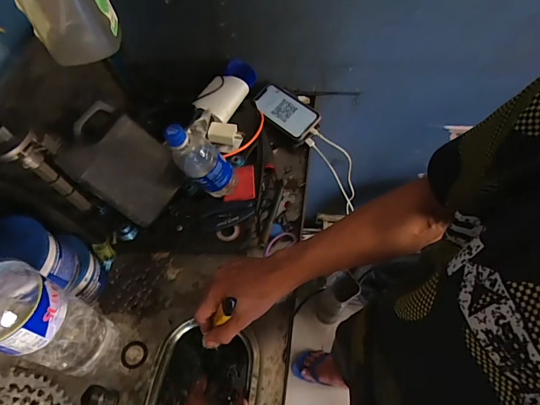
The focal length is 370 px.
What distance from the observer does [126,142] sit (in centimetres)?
58.8

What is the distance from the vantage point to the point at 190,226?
2.085 ft

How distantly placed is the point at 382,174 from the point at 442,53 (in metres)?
0.335

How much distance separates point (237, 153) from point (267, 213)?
0.420 feet

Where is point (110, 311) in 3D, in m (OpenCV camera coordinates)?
(-0.268, 0.184, 0.610)

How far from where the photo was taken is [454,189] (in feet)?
1.227

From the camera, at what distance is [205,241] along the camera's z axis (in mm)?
626

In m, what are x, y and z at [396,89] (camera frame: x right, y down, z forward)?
(0.282, -0.254, 0.824)

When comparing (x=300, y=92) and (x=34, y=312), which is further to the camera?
(x=300, y=92)

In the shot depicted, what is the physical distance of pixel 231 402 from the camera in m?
0.509

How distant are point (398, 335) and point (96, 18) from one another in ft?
1.267

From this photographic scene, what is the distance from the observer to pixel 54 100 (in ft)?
1.914

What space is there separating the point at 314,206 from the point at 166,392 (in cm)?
81.3

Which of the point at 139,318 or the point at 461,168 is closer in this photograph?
the point at 461,168

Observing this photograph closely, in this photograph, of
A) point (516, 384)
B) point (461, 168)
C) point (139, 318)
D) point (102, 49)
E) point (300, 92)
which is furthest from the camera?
point (300, 92)

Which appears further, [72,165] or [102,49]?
[72,165]

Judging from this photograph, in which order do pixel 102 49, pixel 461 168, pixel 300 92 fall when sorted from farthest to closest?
pixel 300 92, pixel 461 168, pixel 102 49

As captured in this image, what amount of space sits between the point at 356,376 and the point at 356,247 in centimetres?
23.2

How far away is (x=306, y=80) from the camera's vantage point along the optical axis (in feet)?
2.646

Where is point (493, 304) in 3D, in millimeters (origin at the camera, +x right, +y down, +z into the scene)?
(148, 68, 244)

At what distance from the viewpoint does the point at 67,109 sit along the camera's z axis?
0.607 meters

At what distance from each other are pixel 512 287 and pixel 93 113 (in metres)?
0.596

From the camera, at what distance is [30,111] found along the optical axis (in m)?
0.537
